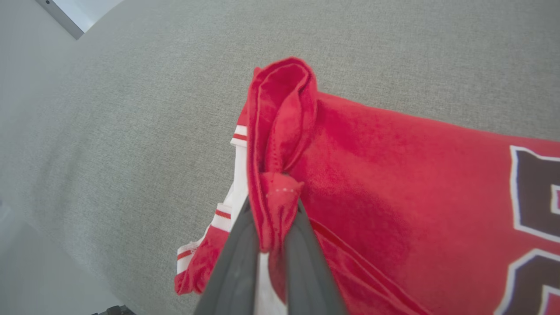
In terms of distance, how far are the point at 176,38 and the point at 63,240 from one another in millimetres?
276

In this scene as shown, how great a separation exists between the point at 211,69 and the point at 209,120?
0.071 metres

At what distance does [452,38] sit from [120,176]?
1.123 ft

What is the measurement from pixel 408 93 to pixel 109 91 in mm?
346

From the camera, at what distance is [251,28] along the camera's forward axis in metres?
0.253

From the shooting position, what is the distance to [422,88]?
0.544ft

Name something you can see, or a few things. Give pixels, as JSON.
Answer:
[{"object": "jersey", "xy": [393, 175]}]

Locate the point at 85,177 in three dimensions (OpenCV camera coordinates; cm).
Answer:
(-21.7, 0.5, 23.2)

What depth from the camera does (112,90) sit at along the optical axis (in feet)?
0.898

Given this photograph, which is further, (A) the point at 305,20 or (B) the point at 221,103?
(A) the point at 305,20

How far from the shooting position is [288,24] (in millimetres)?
241

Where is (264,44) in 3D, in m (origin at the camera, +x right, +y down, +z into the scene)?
(-0.016, -0.141, 0.233)

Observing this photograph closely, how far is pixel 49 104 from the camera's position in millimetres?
321

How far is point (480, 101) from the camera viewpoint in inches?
5.93

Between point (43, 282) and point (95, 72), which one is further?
point (95, 72)

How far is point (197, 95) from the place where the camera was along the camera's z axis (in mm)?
224

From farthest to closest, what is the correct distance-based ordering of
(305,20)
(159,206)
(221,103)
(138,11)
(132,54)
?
(138,11) > (132,54) > (305,20) > (221,103) > (159,206)

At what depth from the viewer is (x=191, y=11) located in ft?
1.047
